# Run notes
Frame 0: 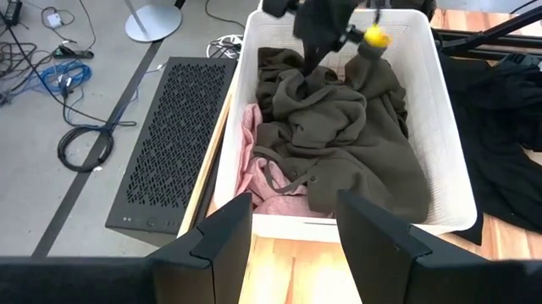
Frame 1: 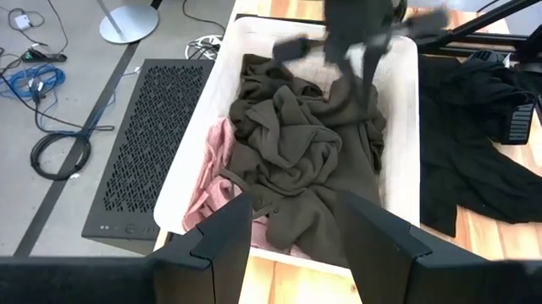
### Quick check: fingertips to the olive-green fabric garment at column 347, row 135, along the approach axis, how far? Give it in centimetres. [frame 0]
31.3 centimetres

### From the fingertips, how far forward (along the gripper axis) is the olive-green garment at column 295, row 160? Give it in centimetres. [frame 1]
28.5 centimetres

